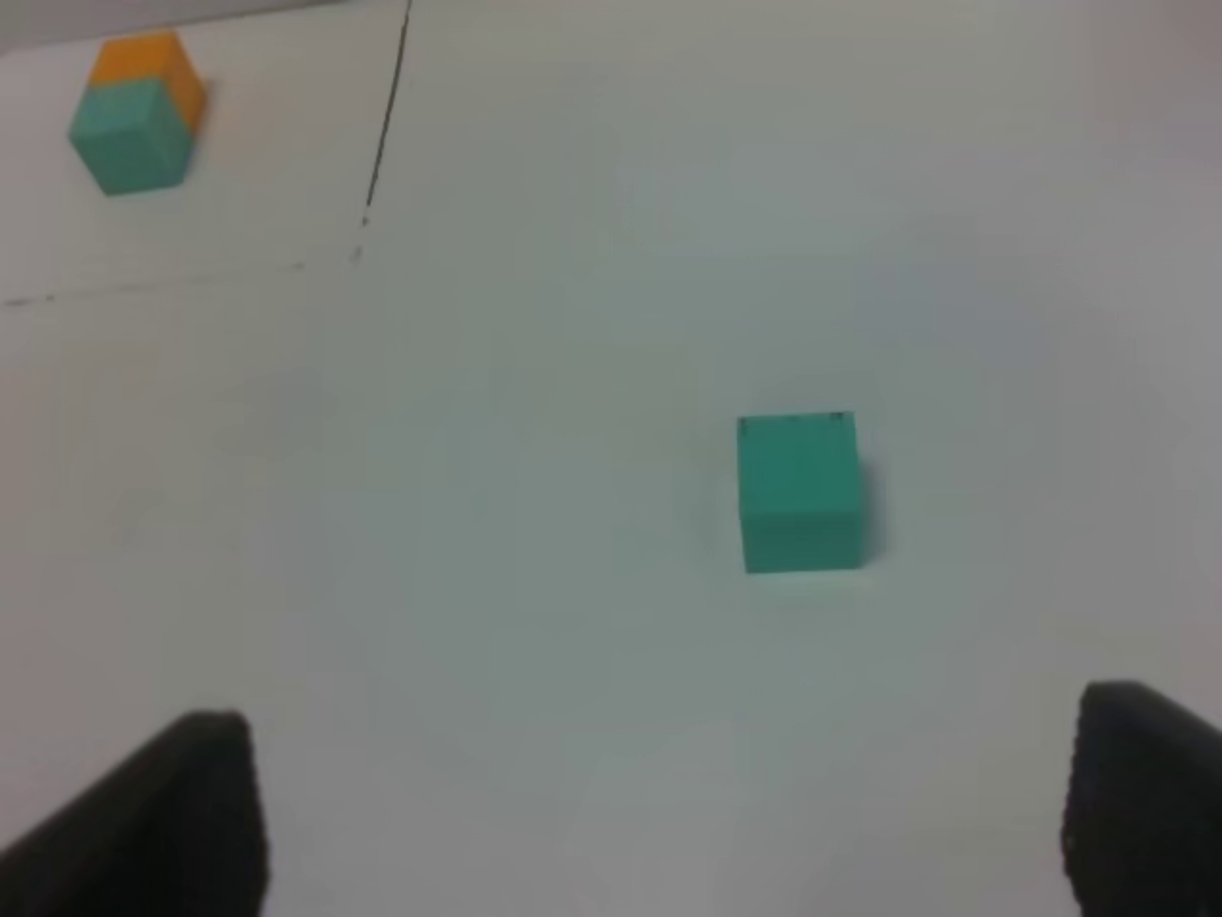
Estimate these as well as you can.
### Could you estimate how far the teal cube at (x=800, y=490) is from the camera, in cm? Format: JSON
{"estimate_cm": 38.2}

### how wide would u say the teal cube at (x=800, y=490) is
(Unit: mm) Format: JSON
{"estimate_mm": 42}

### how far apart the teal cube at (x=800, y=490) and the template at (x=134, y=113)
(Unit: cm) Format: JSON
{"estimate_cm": 38.4}

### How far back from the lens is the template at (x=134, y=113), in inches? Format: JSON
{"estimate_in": 22.1}

